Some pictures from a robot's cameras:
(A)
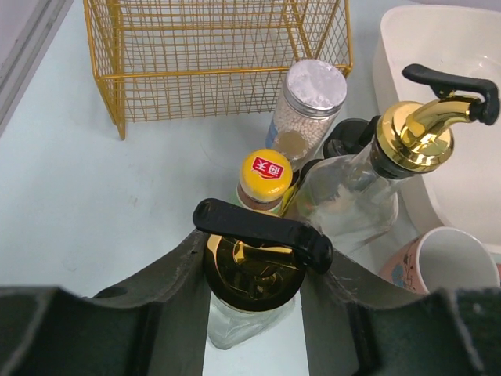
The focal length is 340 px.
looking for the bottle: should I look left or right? Right.
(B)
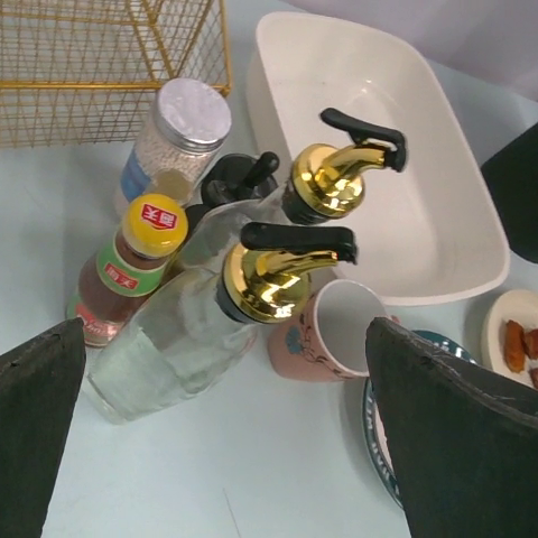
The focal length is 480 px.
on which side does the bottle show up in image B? Left.
